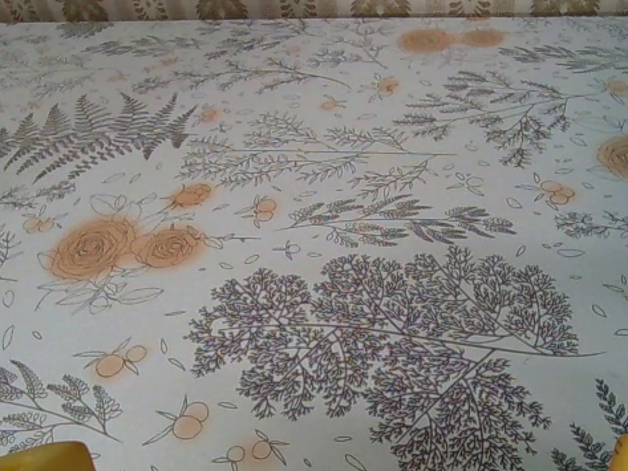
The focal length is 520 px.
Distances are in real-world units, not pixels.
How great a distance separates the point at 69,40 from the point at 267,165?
0.937 ft

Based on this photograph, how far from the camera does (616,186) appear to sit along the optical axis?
0.243m

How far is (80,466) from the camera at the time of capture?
90 mm

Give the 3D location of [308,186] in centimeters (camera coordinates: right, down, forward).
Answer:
(-0.2, -2.6, 27.8)

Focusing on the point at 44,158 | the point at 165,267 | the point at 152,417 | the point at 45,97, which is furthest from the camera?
the point at 45,97

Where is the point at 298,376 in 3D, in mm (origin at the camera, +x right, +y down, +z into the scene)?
(-6, 54, 195)

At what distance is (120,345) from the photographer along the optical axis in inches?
8.64

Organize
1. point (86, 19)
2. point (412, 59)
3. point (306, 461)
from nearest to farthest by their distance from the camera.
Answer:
point (306, 461)
point (412, 59)
point (86, 19)

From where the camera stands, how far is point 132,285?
244 millimetres

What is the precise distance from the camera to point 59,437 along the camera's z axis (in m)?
0.193

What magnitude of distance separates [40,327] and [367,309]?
0.145 meters

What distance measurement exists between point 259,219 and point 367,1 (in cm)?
25.5

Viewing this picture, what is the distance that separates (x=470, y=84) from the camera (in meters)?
0.328

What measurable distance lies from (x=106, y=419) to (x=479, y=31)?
0.348 meters

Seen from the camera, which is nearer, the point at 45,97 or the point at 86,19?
the point at 45,97

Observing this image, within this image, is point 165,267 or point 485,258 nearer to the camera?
point 485,258

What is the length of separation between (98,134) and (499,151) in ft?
0.820

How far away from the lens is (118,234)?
10.70 inches

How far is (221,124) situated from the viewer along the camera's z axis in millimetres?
335

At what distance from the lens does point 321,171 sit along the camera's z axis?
28.5 centimetres

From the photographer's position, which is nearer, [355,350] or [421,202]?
[355,350]

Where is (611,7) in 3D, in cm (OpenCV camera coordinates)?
(22.1, -16.9, 37.8)

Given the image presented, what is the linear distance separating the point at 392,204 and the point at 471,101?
0.104m
